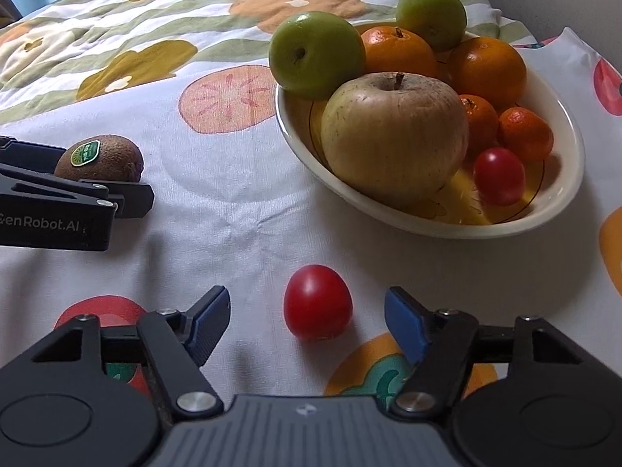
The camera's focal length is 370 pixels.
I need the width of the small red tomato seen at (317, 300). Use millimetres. 26 mm
